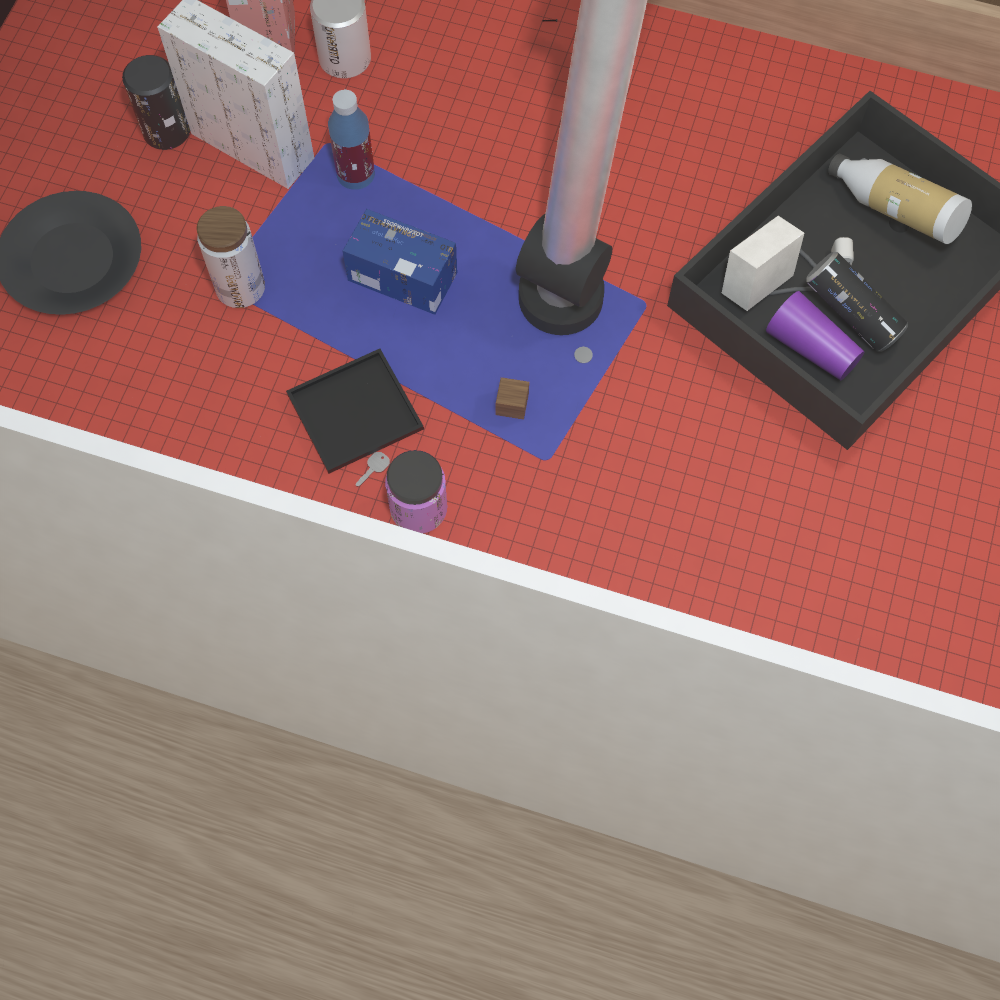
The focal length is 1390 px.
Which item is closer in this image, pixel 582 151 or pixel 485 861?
pixel 582 151

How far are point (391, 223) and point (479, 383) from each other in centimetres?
23.4

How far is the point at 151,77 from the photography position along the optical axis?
1813 mm

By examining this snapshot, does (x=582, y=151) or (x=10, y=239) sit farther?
(x=10, y=239)

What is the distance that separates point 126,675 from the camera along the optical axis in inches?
90.05

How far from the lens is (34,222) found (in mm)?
1857

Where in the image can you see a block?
(512, 398)

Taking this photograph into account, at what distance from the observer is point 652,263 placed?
6.072 ft

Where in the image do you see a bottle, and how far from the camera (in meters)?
(351,142), 1.797 meters

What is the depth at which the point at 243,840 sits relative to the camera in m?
2.21

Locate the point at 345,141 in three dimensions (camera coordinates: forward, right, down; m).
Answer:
(1.795, -0.199, -0.461)

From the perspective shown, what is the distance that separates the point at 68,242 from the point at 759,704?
1107 millimetres

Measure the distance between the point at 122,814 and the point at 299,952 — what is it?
362mm

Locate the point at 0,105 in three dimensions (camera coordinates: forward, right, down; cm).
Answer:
(194.4, -69.6, -55.0)

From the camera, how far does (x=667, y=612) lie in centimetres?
124.7

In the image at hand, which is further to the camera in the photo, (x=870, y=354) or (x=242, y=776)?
(x=242, y=776)

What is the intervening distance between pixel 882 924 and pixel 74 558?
4.417ft

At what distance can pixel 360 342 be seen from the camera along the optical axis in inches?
70.91

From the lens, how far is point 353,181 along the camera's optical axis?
1874 millimetres
